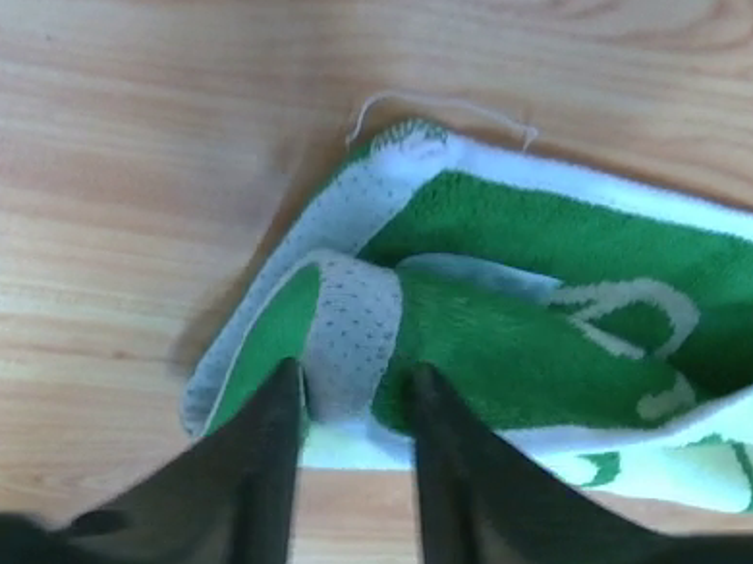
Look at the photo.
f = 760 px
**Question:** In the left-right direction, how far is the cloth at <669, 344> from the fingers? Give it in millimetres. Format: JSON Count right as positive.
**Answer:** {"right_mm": 89}

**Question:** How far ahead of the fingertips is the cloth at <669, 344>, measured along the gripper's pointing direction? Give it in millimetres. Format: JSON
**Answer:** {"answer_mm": 43}

